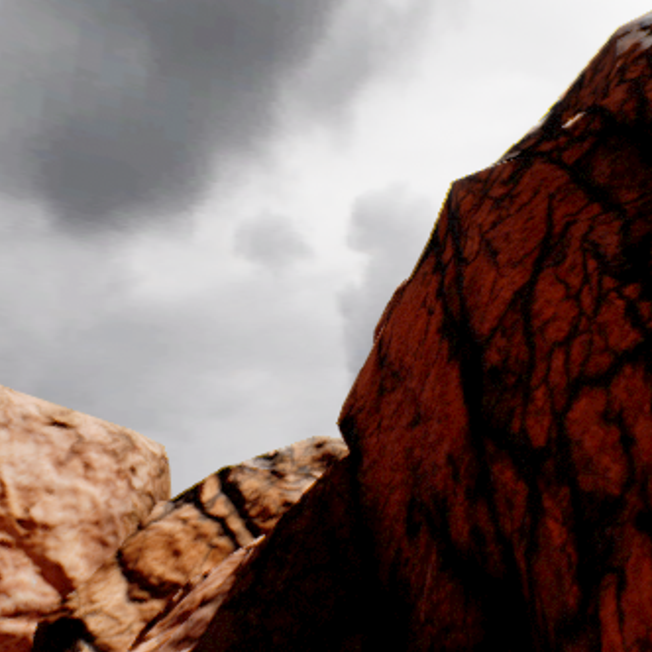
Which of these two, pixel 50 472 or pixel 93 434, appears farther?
pixel 93 434

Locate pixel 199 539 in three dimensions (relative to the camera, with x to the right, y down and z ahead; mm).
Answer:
(-7284, 12025, 36263)

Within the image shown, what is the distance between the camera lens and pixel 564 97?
13.4m

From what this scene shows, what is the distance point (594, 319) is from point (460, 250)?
4.62m

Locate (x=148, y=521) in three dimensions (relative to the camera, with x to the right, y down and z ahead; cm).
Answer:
(-1110, 1203, 3928)

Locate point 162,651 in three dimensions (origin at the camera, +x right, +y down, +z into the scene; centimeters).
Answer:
(-295, 576, 1146)

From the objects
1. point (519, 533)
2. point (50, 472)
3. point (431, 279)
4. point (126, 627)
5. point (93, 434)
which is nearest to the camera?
point (519, 533)

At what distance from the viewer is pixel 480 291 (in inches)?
404

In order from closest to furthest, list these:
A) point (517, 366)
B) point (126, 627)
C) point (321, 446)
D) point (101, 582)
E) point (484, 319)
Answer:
point (517, 366) → point (484, 319) → point (126, 627) → point (101, 582) → point (321, 446)

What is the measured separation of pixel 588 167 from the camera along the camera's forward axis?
31.0 ft

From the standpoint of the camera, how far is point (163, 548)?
36237 millimetres

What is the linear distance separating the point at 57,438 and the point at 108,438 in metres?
3.41

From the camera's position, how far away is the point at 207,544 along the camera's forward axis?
35775mm

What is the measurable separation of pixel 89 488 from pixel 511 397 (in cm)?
3538

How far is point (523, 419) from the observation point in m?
8.26

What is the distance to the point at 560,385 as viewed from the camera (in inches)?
301

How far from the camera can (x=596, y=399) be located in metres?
6.98

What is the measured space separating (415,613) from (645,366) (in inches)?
222

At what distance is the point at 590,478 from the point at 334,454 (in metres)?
38.5

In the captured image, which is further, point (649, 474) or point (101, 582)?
point (101, 582)

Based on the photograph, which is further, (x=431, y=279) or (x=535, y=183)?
(x=431, y=279)

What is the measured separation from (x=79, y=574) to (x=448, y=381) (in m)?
32.0

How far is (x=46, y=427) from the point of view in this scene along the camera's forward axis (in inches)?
1530
